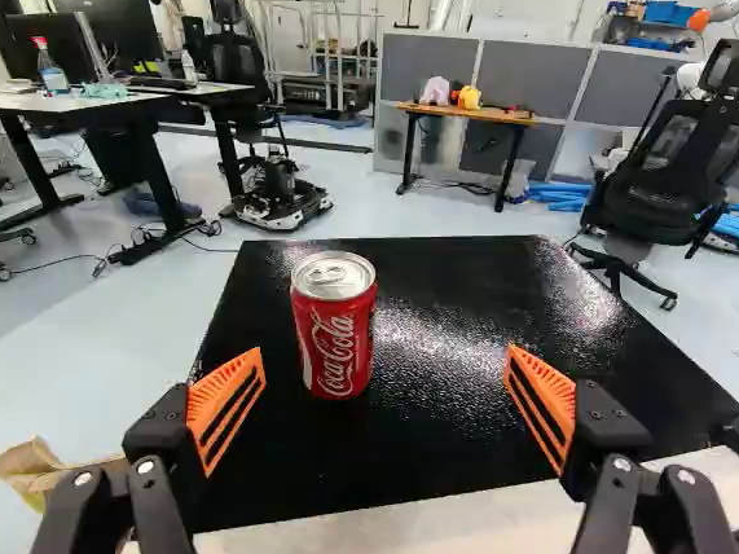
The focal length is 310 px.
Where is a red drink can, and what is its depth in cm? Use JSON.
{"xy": [333, 330], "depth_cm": 20.7}
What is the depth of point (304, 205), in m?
2.164
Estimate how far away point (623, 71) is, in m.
2.343
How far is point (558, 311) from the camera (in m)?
0.353
